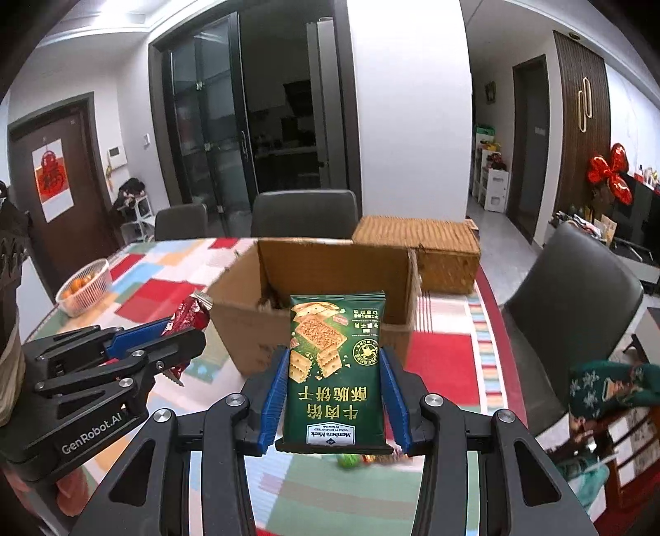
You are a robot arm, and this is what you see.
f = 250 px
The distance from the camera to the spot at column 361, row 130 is 116 cm.
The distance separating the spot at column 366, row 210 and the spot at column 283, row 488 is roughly 140 cm.
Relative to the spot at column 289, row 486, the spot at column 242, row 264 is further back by 13 cm.
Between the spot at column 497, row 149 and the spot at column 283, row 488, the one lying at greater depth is the spot at column 497, row 149.
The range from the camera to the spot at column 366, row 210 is 143 cm.
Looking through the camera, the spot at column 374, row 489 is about 21 cm away.
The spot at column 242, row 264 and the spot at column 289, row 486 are 30 cm apart.
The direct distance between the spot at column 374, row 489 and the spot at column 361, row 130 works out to 141 cm.
